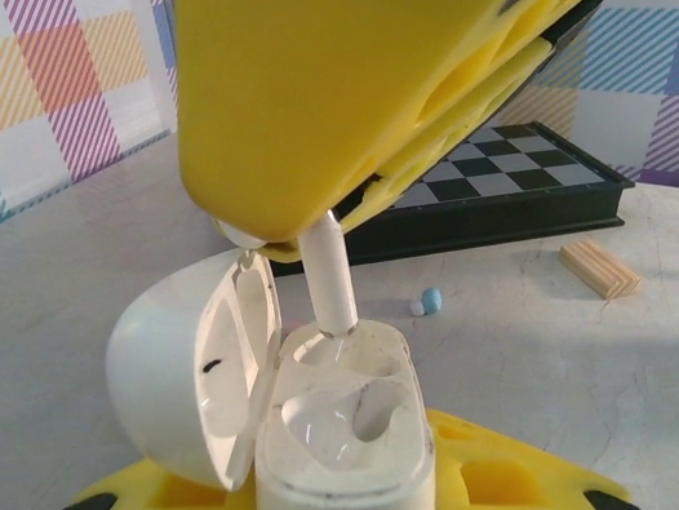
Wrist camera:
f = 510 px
I'd like the distance from the camera to the white earbud at (x=329, y=275). I need it in centimeters. Leave out the unit. 6.5
distance from camera to point (x=3, y=106) in centimeters? Leave out the unit. 55.3
The white charging case at (x=341, y=460) — depth in centimeters? Leave out the unit. 5.7
